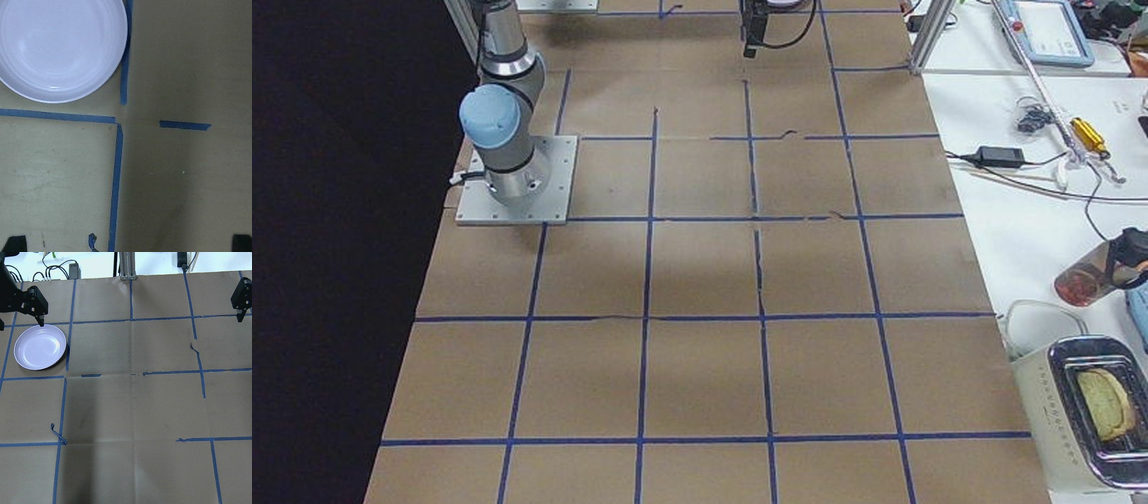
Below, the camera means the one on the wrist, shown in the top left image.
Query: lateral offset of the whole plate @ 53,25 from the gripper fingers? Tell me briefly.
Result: From here, 8.5 cm left.
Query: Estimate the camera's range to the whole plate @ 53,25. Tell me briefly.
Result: Depth: 46.8 cm.
